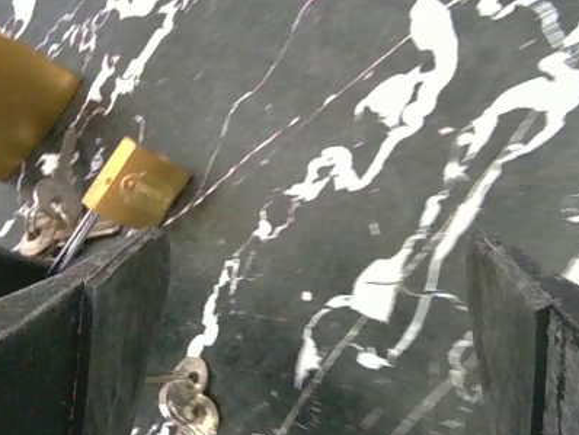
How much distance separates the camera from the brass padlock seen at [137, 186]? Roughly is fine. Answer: 8 inches.
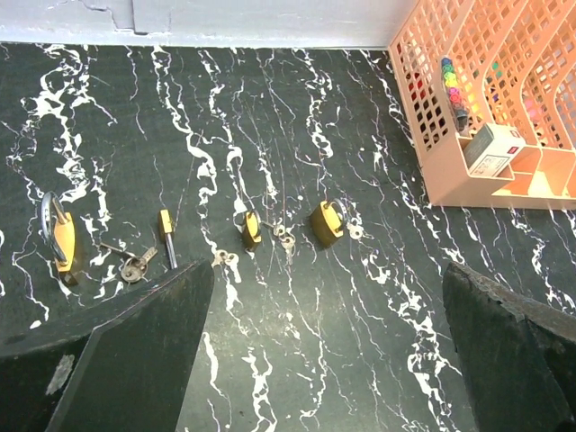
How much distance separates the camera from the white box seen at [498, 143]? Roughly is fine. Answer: 20 inches.
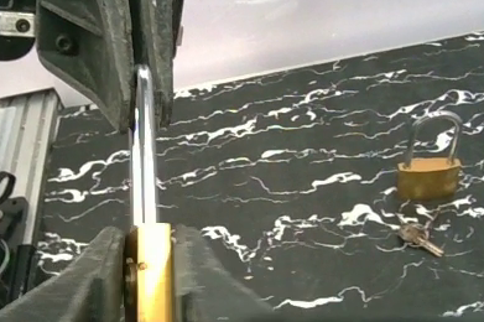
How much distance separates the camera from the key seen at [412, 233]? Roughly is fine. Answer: 21 inches.
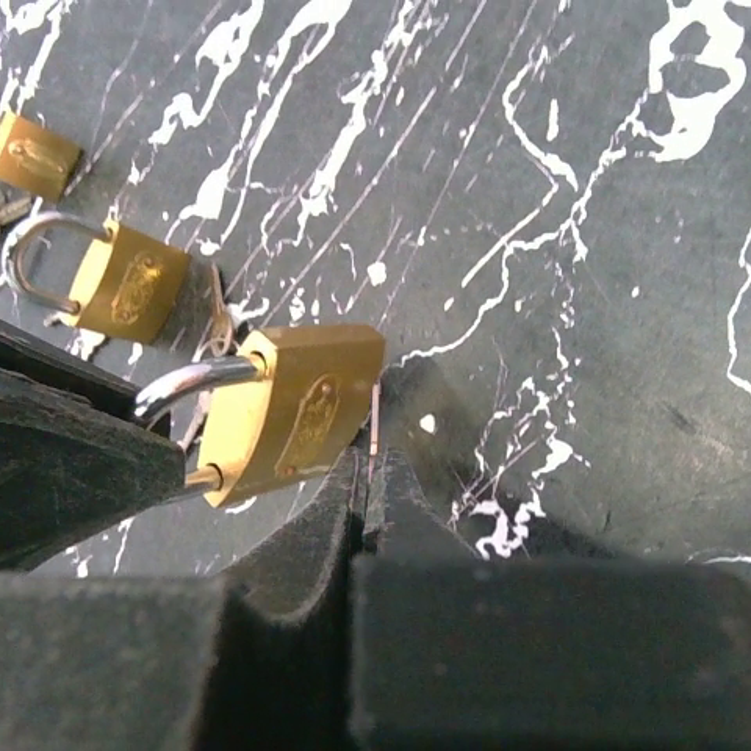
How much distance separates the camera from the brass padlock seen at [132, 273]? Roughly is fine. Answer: 9 inches.
